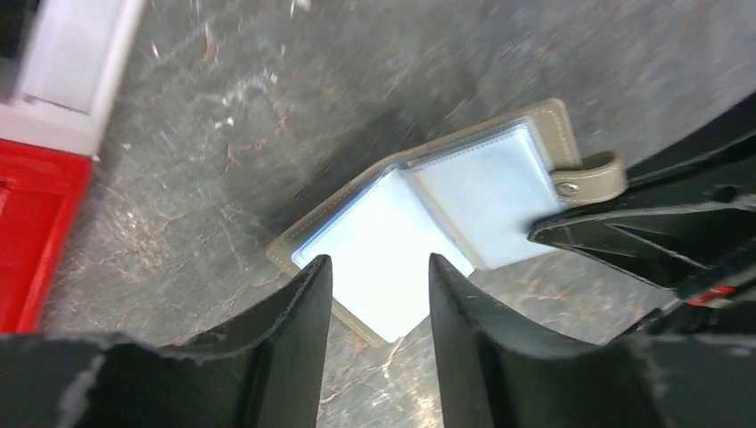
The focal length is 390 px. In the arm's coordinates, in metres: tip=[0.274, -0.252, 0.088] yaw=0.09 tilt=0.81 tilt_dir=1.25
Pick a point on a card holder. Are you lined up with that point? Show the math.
Card holder: at (449, 200)
Where the gripper would land if lowered vertically: (342, 239)
Gap right in the image ≈ 0.052 m
Gap up in the image ≈ 0.018 m
Image right, in the arm's axes = (cos(yaw), sin(yaw)) = (cos(0.09), sin(0.09)) = (0.996, 0.090)
Image up, in the arm's axes = (-sin(yaw), cos(yaw)) = (-0.090, 0.996)
Move = gap right × image right + gap up × image up = 0.052 × (0.996, 0.090) + 0.018 × (-0.090, 0.996) = (0.050, 0.023) m
Target = tip + move = (0.274, -0.252) + (0.050, 0.023) = (0.324, -0.229) m
Length of the move = √(0.050² + 0.023²) = 0.055 m
Lined up (within 0.02 m)? 0.055 ≥ 0.02, so no
